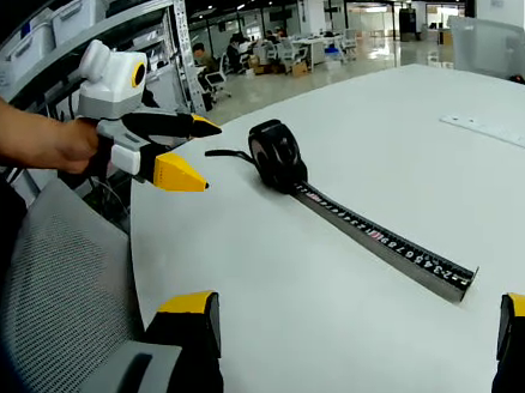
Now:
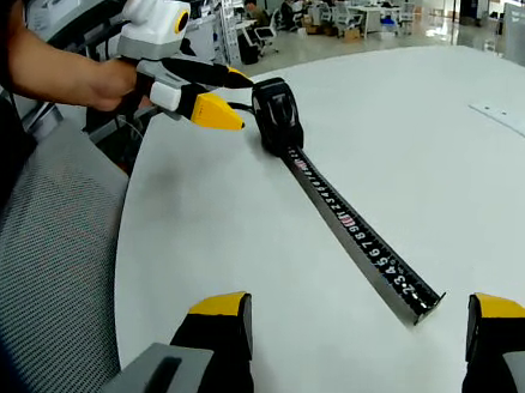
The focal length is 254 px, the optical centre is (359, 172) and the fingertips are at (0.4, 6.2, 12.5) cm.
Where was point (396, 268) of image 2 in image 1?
[431, 262]
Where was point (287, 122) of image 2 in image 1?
[290, 161]
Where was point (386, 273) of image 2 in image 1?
[426, 267]
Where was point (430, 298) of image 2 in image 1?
[467, 276]
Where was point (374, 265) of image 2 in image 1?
[414, 264]
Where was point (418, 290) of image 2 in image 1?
[455, 273]
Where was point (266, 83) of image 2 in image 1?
[265, 125]
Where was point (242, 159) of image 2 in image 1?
[253, 200]
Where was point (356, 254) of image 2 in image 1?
[394, 260]
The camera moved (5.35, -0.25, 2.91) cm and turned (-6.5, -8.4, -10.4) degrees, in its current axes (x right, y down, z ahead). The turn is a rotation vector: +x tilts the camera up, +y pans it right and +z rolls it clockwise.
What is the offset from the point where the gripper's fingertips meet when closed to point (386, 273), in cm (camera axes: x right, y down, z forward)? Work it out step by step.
Same point in image 1: (426, 267)
Lens distortion: small
Corrected for the turn = (426, 267) rotated by (6.5, 8.4, 10.4) degrees = (448, 253)
Parallax in x = 448 - 386 = 62 px
Pixels from centre = 448 - 359 = 89 px
Depth = (focal length * move right - pixels from centre * move ahead) / parallax = (254 * 5.35 - 89 * 2.91) / 62 = (1358.9 - 258.99) / 62 = 1099.91 / 62 = 17.7 cm
Right of the camera ~ 2.0 cm
Down from the camera ~ 7.5 cm
From the fingertips = (right, down, depth) - fingertips = (2.0, 7.5, 17.7) - (0.4, 6.2, 12.5) = (1.6, 1.3, 5.2) cm
Is that point where the fingertips would close? no
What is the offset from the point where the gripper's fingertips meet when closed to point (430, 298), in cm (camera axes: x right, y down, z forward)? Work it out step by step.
Same point in image 1: (467, 276)
Lens distortion: too large to triangulate
Depth by eye ~ 15.1 cm
Right of the camera ~ 4.8 cm
Down from the camera ~ 8.5 cm
From the fingertips = (right, down, depth) - fingertips = (4.8, 8.5, 15.1) - (0.4, 6.2, 12.5) = (4.4, 2.3, 2.6) cm
Is that point where the fingertips would close? no
